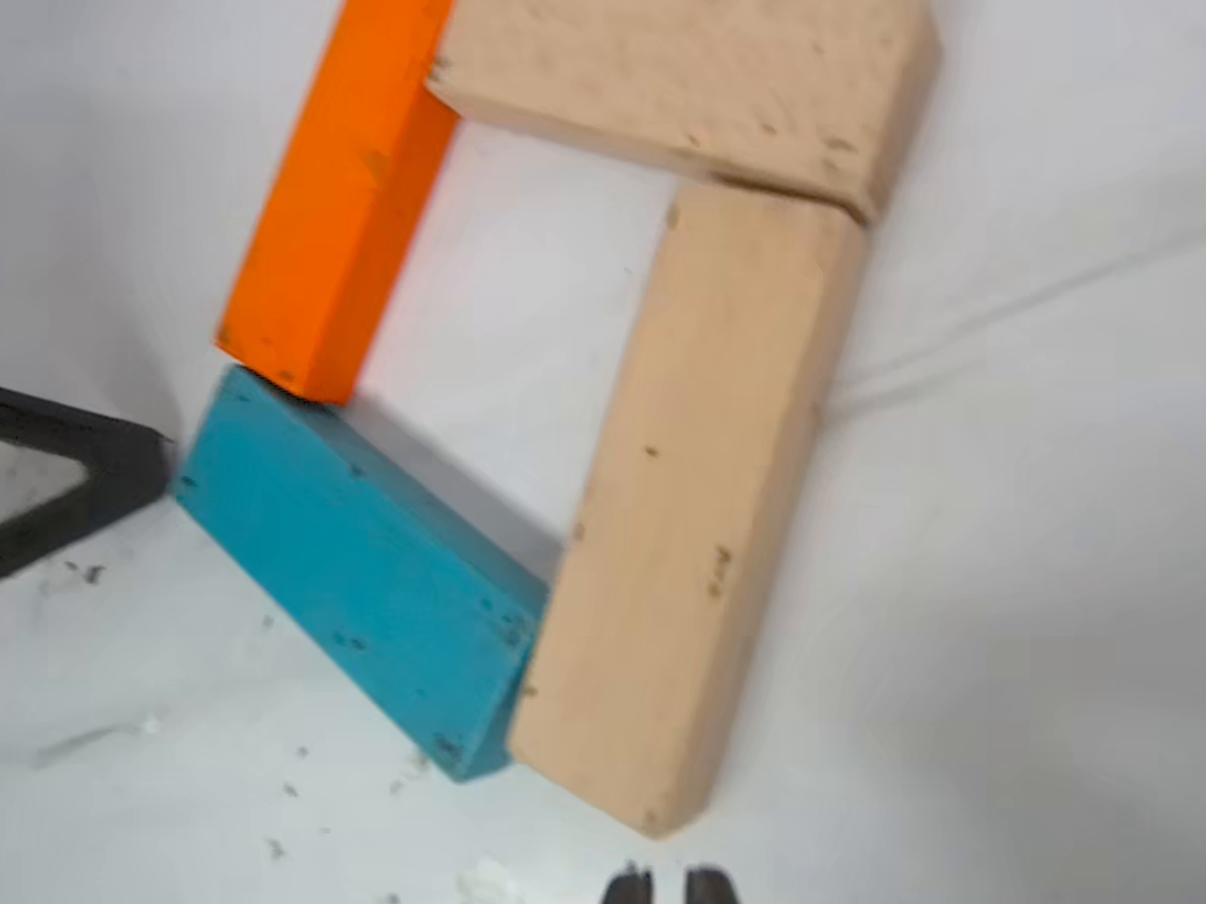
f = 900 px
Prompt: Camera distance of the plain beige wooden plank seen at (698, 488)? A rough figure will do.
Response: Depth: 14 cm.

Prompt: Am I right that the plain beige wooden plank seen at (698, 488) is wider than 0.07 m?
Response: Nope

